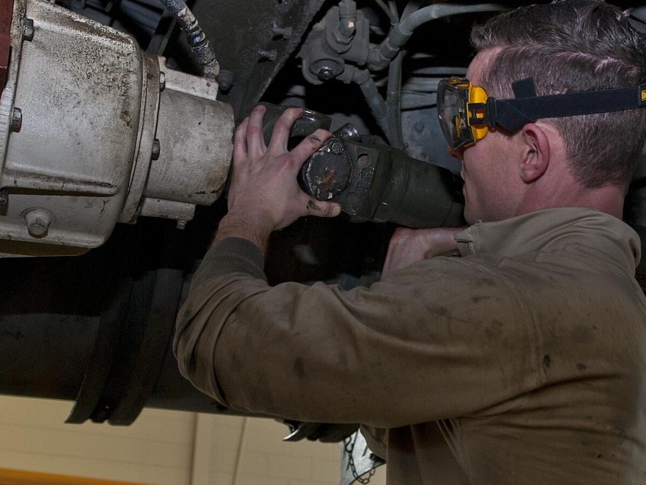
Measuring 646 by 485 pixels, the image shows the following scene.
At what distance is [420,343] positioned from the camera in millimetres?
994

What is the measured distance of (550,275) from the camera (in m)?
1.06

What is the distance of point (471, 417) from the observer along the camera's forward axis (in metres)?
1.05

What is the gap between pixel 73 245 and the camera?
1.22 m

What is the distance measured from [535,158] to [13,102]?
2.46 feet

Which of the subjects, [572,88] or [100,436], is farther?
[100,436]

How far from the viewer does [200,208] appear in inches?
66.7

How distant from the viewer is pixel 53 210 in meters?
1.17

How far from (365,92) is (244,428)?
239 inches

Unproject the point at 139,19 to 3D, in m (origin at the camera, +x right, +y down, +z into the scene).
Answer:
(-0.34, -0.41, 1.65)

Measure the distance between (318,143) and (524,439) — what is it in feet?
1.89

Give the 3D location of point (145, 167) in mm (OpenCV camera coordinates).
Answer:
(-248, -104, 1205)

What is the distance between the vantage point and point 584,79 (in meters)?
1.32

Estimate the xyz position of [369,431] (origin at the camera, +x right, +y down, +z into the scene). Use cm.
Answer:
(8, 31, 141)

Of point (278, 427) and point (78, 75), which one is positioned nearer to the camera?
point (78, 75)

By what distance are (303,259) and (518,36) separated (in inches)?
25.0

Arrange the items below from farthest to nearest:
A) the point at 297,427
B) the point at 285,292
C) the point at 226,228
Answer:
the point at 297,427, the point at 226,228, the point at 285,292

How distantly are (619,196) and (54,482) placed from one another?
486 centimetres

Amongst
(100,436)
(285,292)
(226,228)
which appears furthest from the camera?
(100,436)

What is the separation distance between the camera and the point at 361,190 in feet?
4.72

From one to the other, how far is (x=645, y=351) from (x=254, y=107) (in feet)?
2.43

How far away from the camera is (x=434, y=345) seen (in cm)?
99

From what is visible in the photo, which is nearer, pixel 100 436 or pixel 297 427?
pixel 297 427
